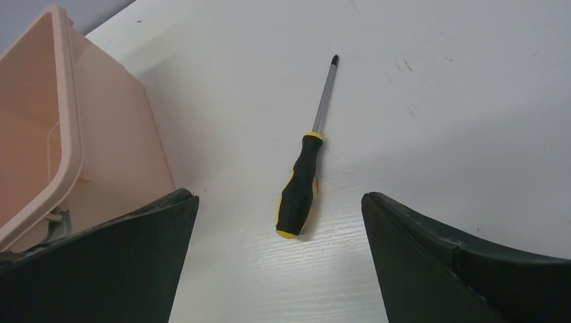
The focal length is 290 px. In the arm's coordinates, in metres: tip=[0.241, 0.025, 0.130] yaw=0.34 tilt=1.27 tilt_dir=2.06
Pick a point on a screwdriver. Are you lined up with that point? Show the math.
Screwdriver: pixel (304, 180)
Going straight down, the gripper lands at: (344, 226)
Offset right in the image ≈ -0.028 m
Offset up in the image ≈ 0.040 m
Image right, in the arm's axes = (cos(yaw), sin(yaw)) = (cos(0.34), sin(0.34)) = (0.943, 0.333)
Image up, in the arm's axes = (-sin(yaw), cos(yaw)) = (-0.333, 0.943)
Move = offset right × image right + offset up × image up = -0.028 × (0.943, 0.333) + 0.040 × (-0.333, 0.943) = (-0.040, 0.028) m
Target = tip + move = (0.241, 0.025) + (-0.040, 0.028) = (0.201, 0.053) m
Distance to move = √((-0.040)² + 0.028²) = 0.049 m
Lined up (within 0.02 m)? 0.049 ≥ 0.02, so no
